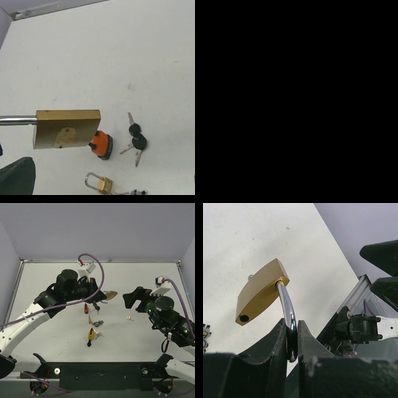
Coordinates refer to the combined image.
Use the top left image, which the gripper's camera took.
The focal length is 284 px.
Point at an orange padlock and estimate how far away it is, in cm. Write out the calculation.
Pixel: (101, 145)
Opposite edges: (96, 154), (108, 135)
Apparent size = √((108 - 96)² + (154 - 135)²) = 22 px
Actual size ≈ 4.3 cm
Depth = focal length × actual size / apparent size = 284 × 4.3 / 22 = 55.5 cm
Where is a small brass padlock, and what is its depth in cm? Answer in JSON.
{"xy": [100, 184], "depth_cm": 49.1}
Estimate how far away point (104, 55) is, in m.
0.650
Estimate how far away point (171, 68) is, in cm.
55.2
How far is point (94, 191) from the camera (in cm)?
52.0
